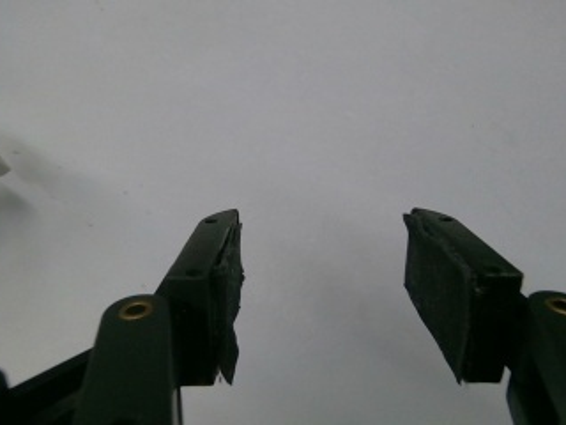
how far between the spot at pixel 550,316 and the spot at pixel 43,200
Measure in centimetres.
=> 26 cm
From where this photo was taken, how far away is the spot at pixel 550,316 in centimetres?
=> 6 cm
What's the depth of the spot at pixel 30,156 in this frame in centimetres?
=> 26 cm
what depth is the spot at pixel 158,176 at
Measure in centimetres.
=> 24 cm
